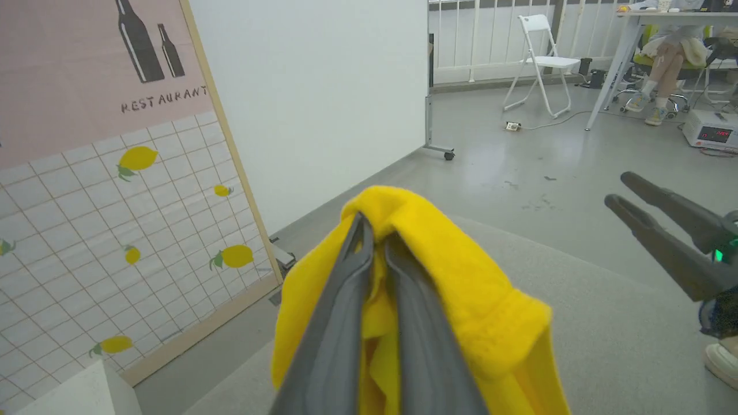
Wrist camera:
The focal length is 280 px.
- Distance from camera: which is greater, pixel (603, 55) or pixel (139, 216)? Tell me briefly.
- Pixel (603, 55) sits farther back.
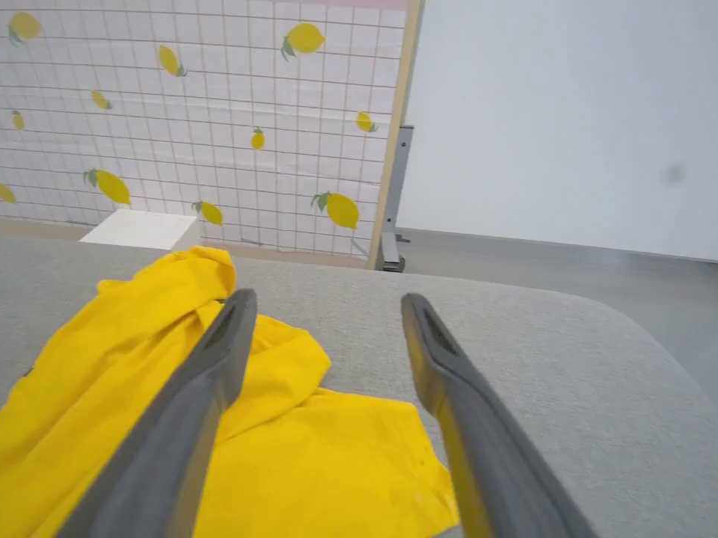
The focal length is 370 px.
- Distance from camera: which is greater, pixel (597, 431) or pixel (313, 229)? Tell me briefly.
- Pixel (313, 229) sits farther back.
